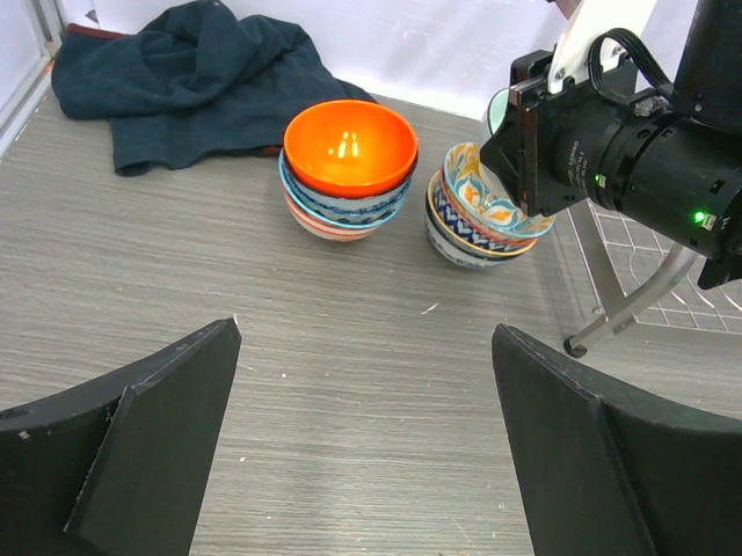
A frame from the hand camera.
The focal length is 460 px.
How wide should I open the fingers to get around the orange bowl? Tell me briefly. The orange bowl measures 112 mm across.
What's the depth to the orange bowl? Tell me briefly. The camera sees the orange bowl at a depth of 411 mm.
